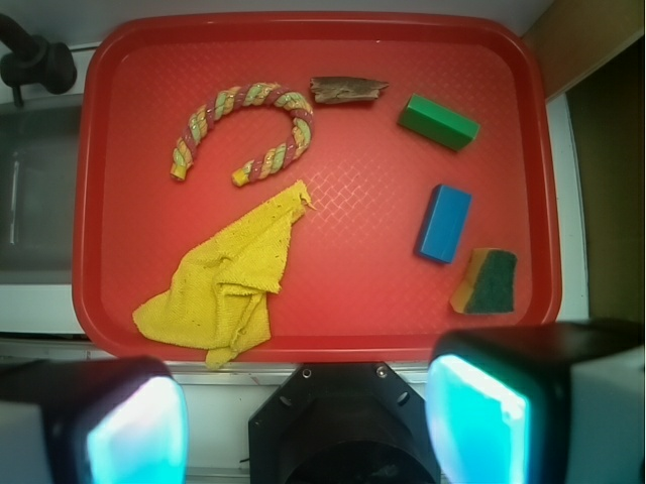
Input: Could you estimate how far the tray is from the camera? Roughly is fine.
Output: 28 cm
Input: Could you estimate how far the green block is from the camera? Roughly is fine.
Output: 27 cm
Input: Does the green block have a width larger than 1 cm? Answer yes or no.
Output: Yes
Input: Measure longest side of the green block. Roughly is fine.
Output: 6 cm
